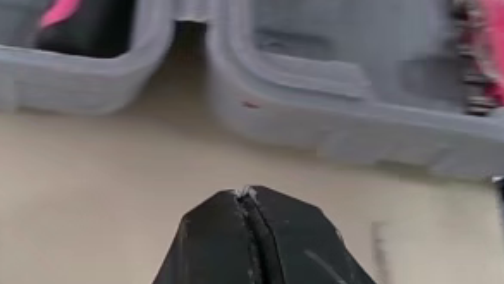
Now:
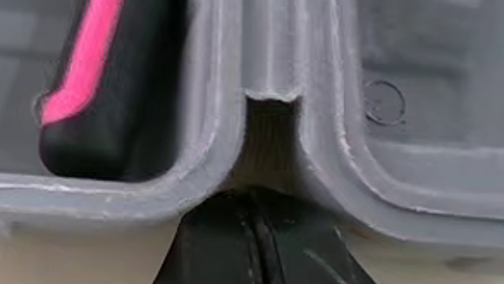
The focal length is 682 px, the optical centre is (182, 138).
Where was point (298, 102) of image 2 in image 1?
[207, 22]
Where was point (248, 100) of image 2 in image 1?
[175, 21]
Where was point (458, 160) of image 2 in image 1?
[312, 63]
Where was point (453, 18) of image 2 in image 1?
[324, 1]
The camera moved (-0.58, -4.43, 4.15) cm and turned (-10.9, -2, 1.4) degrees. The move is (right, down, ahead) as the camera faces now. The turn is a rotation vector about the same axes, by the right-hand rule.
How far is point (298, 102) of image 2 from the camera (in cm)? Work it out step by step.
Match in image 1: (207, 22)
Lens distortion: small
With the camera's turn undone = (207, 22) rotated by (10.9, 2, -1.4) degrees = (228, -119)
Shift in y = -119 - 102 = -221 px
Pixels from centre = -119 - 138 = -257 px
Depth = (focal length * move down - pixels from centre * move ahead) / shift = (682 * (-4.43) - (-257) * 4.15) / (-221) = (-3021.26 - (-1066.55)) / (-221) = -1954.71 / (-221) = 8.8 cm
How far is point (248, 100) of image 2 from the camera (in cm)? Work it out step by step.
Match in image 1: (175, 21)
Lens distortion: small
With the camera's turn undone = (175, 21) rotated by (10.9, 2, -1.4) degrees = (194, -119)
Shift in y = -119 - 100 = -219 px
Pixels from centre = -119 - 138 = -257 px
Depth = (focal length * move down - pixels from centre * move ahead) / shift = (682 * (-4.43) - (-257) * 4.15) / (-219) = (-3021.26 - (-1066.55)) / (-219) = -1954.71 / (-219) = 8.9 cm
